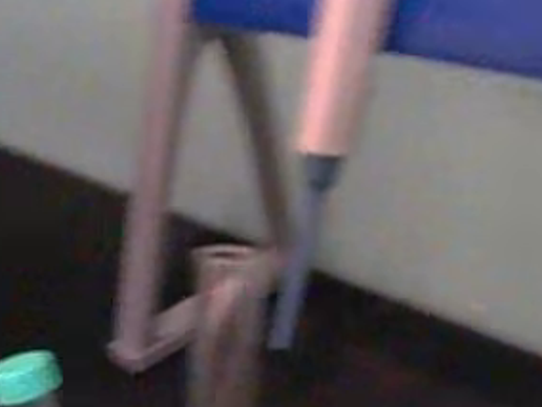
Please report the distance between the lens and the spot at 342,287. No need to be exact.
54 centimetres
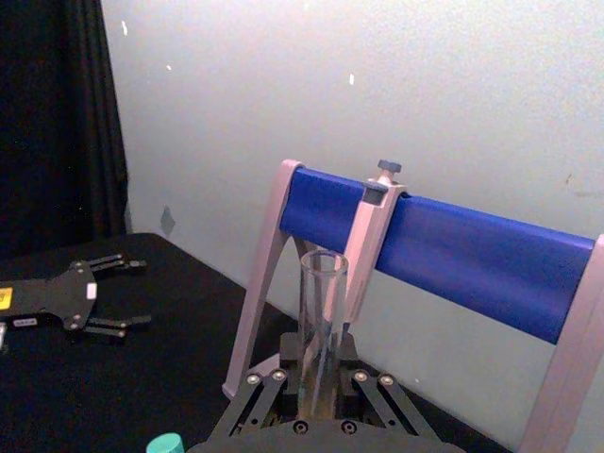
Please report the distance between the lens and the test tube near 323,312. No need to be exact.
13 centimetres
